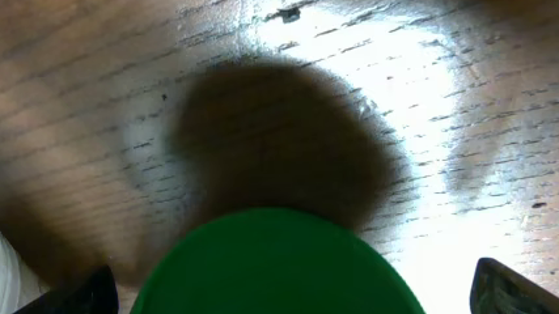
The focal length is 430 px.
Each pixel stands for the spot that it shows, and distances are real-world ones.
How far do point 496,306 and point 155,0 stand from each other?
8.7 cm

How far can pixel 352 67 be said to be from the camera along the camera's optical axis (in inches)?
2.96

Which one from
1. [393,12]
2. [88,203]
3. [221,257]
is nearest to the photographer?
[393,12]

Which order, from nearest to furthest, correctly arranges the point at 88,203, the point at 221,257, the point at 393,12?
the point at 393,12
the point at 221,257
the point at 88,203

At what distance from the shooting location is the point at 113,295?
8.8 centimetres

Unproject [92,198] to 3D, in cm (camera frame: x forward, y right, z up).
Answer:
(11.3, -4.9, -1.1)

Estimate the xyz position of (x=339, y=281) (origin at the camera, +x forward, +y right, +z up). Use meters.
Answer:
(0.085, 0.012, -0.025)

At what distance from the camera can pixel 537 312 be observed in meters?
0.074

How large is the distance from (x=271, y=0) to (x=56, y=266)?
0.397 ft

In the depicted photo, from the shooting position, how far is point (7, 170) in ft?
0.356

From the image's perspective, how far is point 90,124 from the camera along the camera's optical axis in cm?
9.3

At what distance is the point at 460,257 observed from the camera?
0.370 ft

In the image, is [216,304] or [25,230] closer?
[216,304]

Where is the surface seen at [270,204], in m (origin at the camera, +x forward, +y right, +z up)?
(0.106, -0.002, -0.012)

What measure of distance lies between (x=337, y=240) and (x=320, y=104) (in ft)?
0.100

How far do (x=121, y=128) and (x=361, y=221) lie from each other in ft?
0.200

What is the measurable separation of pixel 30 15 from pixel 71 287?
49 millimetres

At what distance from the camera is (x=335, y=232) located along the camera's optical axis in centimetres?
9.4

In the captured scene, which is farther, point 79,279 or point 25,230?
point 25,230

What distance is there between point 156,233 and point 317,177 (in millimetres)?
53

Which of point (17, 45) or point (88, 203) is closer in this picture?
point (17, 45)

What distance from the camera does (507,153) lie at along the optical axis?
8.5 centimetres

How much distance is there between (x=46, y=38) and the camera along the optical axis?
78 millimetres
